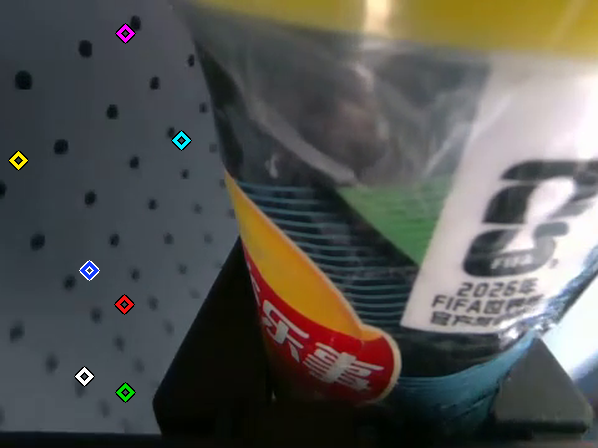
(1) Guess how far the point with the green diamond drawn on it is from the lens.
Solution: 8.4 inches
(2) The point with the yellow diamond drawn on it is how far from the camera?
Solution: 5.5 inches
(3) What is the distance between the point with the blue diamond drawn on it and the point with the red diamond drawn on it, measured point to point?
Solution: 1.2 inches
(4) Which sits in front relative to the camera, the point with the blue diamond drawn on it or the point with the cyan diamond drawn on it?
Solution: the point with the blue diamond drawn on it
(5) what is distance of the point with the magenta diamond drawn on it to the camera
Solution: 6.4 inches
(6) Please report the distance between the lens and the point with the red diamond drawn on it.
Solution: 7.8 inches
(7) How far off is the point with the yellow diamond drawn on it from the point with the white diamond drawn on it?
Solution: 4.0 inches
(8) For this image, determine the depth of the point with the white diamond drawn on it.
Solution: 7.3 inches
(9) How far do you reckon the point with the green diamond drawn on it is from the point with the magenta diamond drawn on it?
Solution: 6.8 inches
